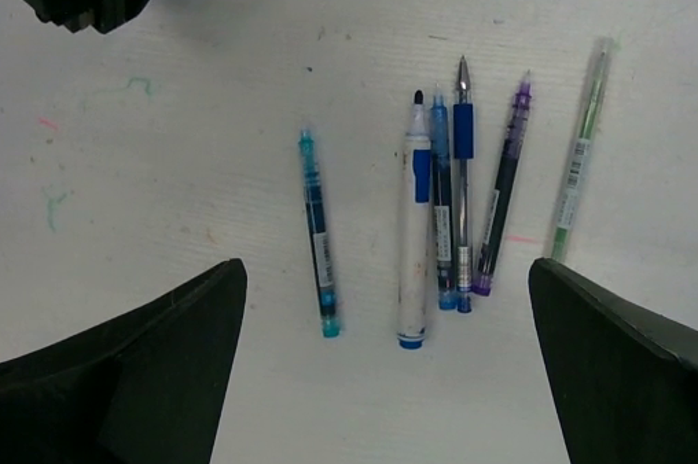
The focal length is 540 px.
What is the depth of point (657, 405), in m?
0.078
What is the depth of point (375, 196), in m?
0.299
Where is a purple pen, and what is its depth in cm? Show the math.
Location: (504, 184)
Edges: (480, 294), (528, 72)
Size in pixels = √((528 - 480)² + (294 - 72)²) = 227 px
Actual size ≈ 12.1 cm
Distance from the camera = focal length · actual size / size in pixels = 540 · 12.1 / 227 = 28.8 cm
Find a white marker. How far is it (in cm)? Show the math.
Location: (415, 155)
Edges: (413, 349), (417, 92)
Size in pixels = √((417 - 413)² + (349 - 92)²) = 257 px
Actual size ≈ 13.8 cm
Distance from the camera = focal length · actual size / size in pixels = 540 · 13.8 / 257 = 29.0 cm
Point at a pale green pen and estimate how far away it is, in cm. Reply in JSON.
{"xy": [598, 67], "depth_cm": 28.0}
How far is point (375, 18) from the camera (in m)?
0.290
